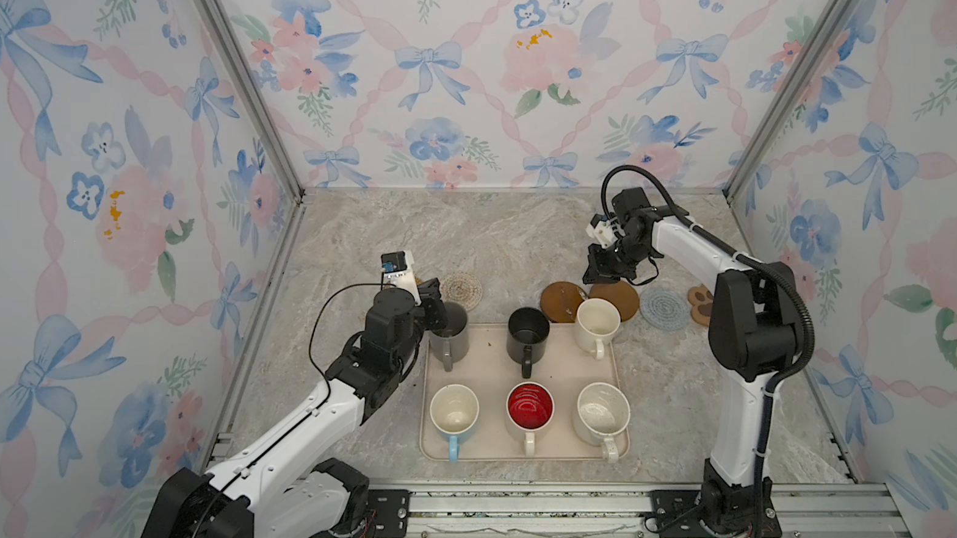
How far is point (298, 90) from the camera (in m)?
1.033
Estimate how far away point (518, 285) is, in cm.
104.8
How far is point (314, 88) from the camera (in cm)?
103.2
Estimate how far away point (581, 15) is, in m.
0.914
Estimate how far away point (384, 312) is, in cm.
61.2
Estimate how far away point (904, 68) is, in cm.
80.8
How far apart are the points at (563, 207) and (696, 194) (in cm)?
36.7
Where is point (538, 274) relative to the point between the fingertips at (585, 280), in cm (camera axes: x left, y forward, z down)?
9.4, 7.9, -0.6
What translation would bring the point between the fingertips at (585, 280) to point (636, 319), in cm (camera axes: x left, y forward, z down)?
-11.3, 0.5, 8.7
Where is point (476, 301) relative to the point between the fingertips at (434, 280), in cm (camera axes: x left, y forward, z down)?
-7.3, 18.1, 6.2
